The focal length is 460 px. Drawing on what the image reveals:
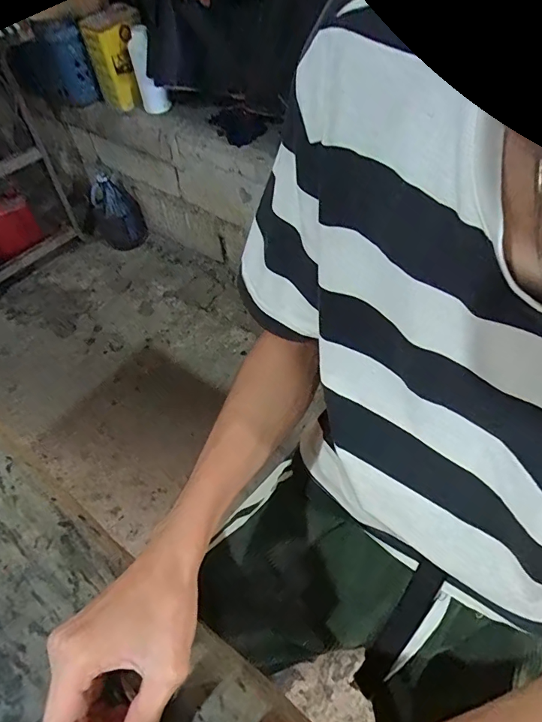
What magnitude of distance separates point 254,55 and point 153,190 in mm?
650

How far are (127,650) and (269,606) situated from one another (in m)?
0.23

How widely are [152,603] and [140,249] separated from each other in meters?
1.75

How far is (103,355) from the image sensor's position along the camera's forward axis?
4.878 ft

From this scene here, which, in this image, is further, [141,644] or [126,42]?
[126,42]

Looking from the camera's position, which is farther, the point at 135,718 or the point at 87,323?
the point at 87,323

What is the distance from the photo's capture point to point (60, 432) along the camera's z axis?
1.31 metres

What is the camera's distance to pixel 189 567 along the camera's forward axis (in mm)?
311

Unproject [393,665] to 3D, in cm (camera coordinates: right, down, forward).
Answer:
(11.3, 28.1, 42.6)

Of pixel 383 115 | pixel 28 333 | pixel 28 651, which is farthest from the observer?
pixel 28 333

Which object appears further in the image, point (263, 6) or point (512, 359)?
point (263, 6)

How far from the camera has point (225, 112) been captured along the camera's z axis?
142.4cm

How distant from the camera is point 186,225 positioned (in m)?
1.79

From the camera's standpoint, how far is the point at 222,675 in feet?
1.06

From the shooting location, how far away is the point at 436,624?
40.4cm

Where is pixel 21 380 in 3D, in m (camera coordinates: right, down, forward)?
(-0.808, 0.064, 1.498)

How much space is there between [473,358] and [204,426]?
3.822 feet

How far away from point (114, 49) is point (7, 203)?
64.6cm

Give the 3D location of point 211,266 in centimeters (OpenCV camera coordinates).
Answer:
(-23.0, -36.6, 178.0)

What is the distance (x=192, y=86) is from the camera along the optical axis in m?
1.43

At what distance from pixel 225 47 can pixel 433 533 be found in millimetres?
1451

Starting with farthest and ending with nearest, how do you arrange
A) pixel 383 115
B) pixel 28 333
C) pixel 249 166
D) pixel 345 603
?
pixel 28 333, pixel 249 166, pixel 345 603, pixel 383 115

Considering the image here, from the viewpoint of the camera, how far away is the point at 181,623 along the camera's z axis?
0.29m
